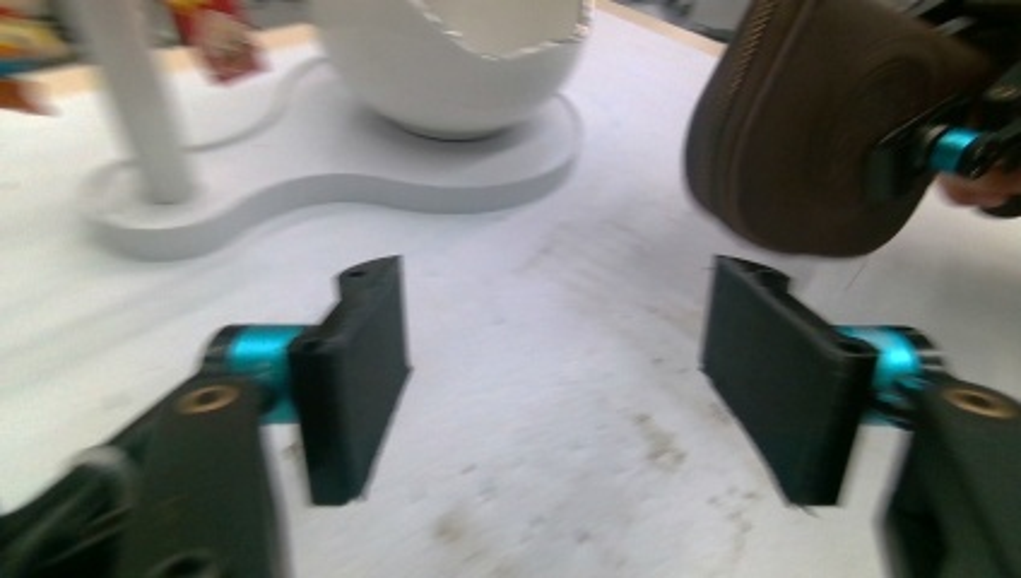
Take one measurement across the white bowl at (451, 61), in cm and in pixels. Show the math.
Physical size ≈ 10.9 cm
Edge pixels: (335, 69), (571, 69)
Apparent size = 571 − 335 = 236 px
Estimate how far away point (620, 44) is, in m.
0.474
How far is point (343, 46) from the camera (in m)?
0.225
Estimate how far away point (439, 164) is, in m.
0.255
